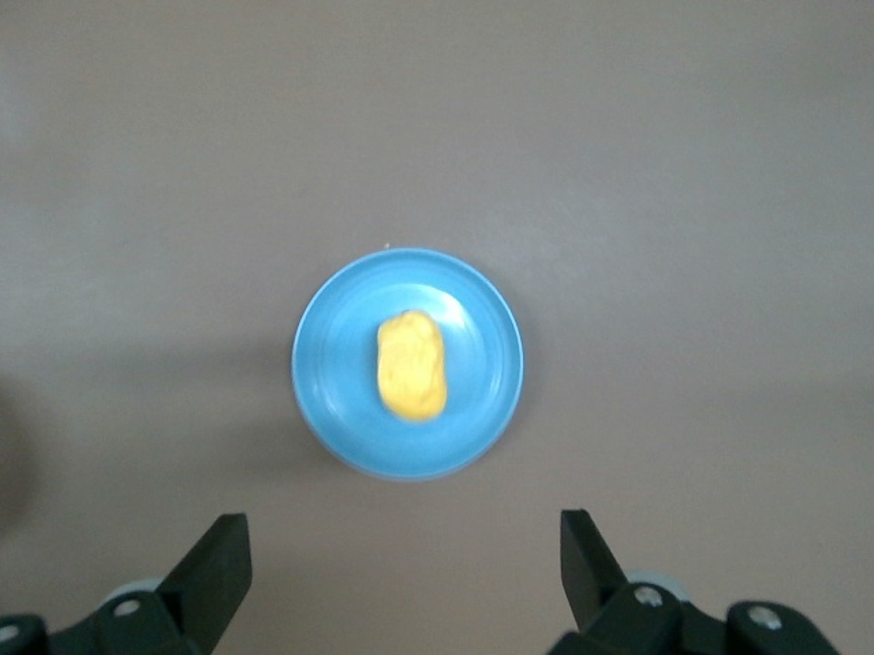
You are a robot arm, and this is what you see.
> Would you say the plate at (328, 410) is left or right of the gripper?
Left, that's it.
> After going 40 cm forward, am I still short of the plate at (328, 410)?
nope
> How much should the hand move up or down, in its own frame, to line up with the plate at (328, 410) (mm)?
Go 45 mm down.
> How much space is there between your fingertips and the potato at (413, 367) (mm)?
Something like 270 mm.
